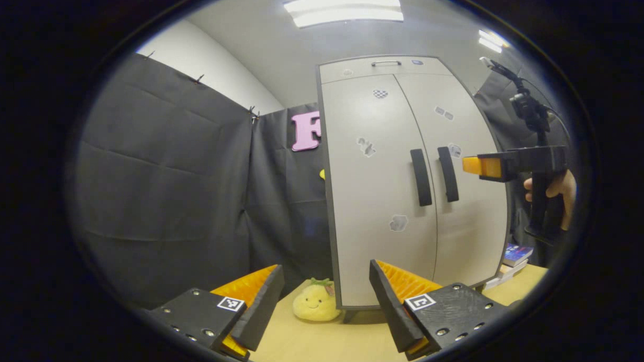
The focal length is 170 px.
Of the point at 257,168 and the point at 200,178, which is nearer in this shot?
the point at 200,178

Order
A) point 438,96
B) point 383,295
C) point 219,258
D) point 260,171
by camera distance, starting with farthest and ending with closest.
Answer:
1. point 260,171
2. point 219,258
3. point 438,96
4. point 383,295

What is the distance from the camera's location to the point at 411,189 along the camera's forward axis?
370 millimetres

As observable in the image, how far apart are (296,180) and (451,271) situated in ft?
3.11

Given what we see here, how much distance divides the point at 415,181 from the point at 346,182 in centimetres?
17.8

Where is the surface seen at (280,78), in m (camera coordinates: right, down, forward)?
(-0.626, -1.738, 2.019)

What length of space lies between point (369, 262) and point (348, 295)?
0.14 meters

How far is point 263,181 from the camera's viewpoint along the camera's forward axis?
1.06 m

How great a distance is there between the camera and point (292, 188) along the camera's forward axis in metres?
1.03

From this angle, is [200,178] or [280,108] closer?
[200,178]

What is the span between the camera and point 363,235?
392mm

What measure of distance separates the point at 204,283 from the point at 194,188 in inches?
22.75

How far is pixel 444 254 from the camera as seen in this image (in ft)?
0.99

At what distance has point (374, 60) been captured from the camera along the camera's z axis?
47.2 cm

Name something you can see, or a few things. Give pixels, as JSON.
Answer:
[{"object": "table", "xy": [326, 342]}]

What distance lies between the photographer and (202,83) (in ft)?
2.43

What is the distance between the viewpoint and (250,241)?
0.97 metres

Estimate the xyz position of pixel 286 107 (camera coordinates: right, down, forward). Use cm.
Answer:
(-67.0, -158.5, 285.8)
